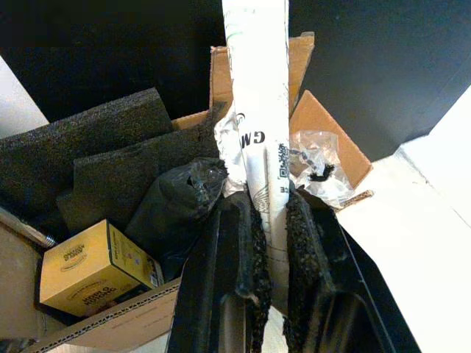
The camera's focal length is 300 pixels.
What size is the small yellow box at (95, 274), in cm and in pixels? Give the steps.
Physical size ≈ 10.4 cm
Opposite edges: (78, 233), (108, 303)
Size in pixels = √((108 − 78)² + (303 − 233)²) = 76 px
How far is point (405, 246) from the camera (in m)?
0.767
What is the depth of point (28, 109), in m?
0.369
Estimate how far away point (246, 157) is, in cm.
8.7
